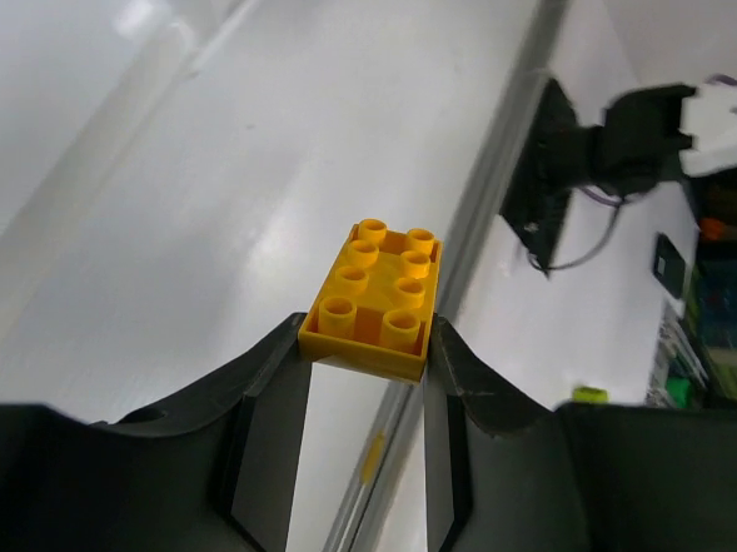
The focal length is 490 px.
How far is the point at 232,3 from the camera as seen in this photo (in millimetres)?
293

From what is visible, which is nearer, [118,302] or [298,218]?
[118,302]

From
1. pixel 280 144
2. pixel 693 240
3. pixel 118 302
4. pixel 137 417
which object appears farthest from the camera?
pixel 693 240

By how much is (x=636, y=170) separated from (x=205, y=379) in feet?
1.482

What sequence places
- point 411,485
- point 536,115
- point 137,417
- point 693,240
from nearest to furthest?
1. point 137,417
2. point 411,485
3. point 536,115
4. point 693,240

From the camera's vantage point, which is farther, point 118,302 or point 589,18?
point 589,18

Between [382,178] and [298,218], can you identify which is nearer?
[298,218]

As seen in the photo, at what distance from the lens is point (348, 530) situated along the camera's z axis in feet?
1.188

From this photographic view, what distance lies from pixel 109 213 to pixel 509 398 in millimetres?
235

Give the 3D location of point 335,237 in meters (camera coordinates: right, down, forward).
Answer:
(-0.023, -0.028, 0.352)

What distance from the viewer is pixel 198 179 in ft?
0.928

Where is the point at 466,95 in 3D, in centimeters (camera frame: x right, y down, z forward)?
(9.1, -16.8, 45.5)

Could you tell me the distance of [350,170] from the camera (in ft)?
1.182

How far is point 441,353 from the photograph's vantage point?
0.357 ft

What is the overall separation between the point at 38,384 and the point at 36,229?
7.2 centimetres

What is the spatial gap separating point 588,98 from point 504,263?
0.288m

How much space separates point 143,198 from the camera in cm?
26.2

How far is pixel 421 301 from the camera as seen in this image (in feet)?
0.453

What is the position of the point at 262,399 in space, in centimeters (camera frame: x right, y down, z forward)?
(-1.9, 2.2, 8.8)

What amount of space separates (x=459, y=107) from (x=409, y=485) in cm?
33.3

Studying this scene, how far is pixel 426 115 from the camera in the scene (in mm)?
417

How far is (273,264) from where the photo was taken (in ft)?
1.039

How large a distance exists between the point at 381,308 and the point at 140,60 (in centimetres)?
21.3
